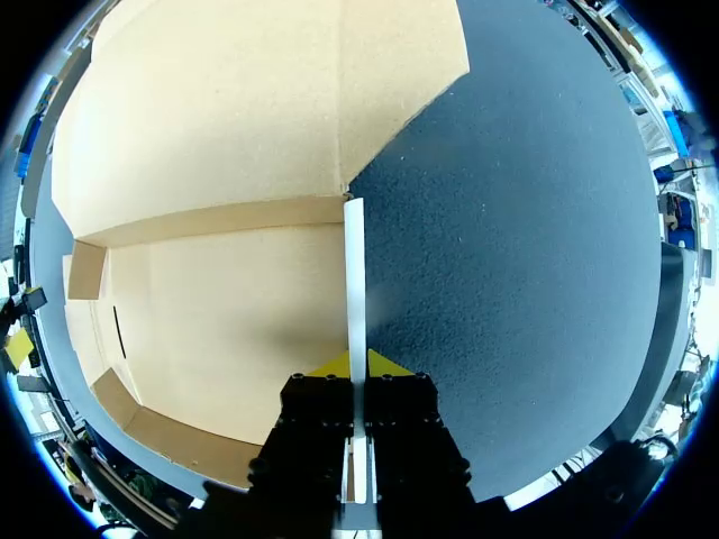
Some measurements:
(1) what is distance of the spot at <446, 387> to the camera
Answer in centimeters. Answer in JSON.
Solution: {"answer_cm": 11.3}
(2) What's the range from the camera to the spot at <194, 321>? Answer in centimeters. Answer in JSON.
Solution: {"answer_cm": 10.0}
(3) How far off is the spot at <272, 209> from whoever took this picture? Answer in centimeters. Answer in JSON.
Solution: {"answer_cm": 10.2}
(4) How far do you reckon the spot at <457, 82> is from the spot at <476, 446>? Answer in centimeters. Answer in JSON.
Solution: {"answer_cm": 24.0}
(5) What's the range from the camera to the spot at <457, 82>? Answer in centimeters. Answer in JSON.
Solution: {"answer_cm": 10.0}
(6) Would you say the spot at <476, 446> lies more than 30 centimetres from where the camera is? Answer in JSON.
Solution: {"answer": false}
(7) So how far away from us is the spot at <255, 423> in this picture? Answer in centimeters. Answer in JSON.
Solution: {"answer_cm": 10.5}
